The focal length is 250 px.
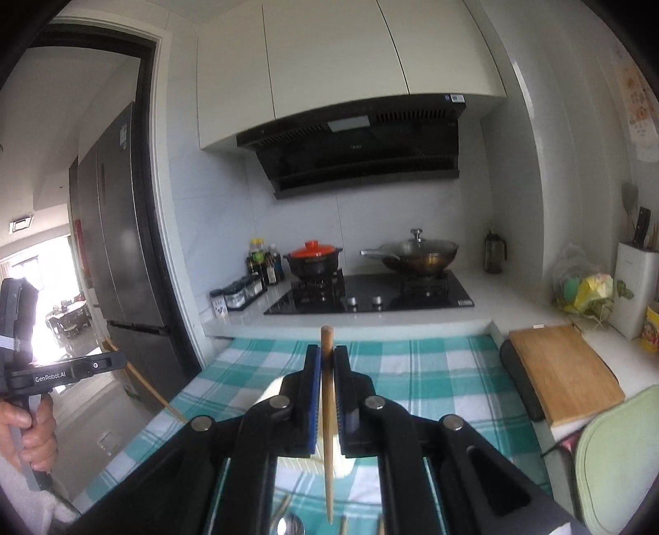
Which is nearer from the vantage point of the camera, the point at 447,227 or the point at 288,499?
the point at 288,499

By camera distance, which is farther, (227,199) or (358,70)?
(227,199)

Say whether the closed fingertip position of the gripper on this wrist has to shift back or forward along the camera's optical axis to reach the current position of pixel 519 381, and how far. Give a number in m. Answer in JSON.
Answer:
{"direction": "forward", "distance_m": 0.259}

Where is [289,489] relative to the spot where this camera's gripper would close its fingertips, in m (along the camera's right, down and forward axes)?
(-0.061, 0.309, 0.193)

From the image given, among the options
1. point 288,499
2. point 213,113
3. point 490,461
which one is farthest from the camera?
point 213,113

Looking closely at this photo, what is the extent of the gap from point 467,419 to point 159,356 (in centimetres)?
128.7

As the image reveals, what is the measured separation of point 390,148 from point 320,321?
0.755 meters

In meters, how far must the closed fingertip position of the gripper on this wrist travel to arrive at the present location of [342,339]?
0.654

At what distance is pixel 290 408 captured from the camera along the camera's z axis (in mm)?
74

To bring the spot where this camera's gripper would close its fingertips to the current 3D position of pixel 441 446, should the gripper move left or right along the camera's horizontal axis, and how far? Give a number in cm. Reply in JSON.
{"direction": "right", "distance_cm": 3.3}

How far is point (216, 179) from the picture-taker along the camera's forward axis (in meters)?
1.033

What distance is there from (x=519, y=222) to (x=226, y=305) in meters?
1.233

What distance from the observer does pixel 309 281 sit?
1041 millimetres

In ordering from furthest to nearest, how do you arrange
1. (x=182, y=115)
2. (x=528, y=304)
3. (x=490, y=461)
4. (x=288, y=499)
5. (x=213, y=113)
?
(x=213, y=113), (x=182, y=115), (x=528, y=304), (x=288, y=499), (x=490, y=461)

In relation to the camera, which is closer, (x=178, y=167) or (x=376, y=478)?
(x=376, y=478)

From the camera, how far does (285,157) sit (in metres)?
1.020

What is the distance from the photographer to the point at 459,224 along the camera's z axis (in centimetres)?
108.0

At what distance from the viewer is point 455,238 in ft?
3.625

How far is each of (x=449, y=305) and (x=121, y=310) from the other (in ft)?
5.085

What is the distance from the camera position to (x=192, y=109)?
31.97 inches

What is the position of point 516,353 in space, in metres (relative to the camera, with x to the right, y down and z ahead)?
(0.437, 0.157, 0.443)

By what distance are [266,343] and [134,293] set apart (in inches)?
28.85

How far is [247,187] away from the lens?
1286 mm

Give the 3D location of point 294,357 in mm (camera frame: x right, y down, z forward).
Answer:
(-93, 216, 733)

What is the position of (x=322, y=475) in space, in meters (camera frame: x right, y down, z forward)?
(-0.005, 0.326, 0.344)

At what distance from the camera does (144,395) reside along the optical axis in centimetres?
131.6

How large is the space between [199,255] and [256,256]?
348 millimetres
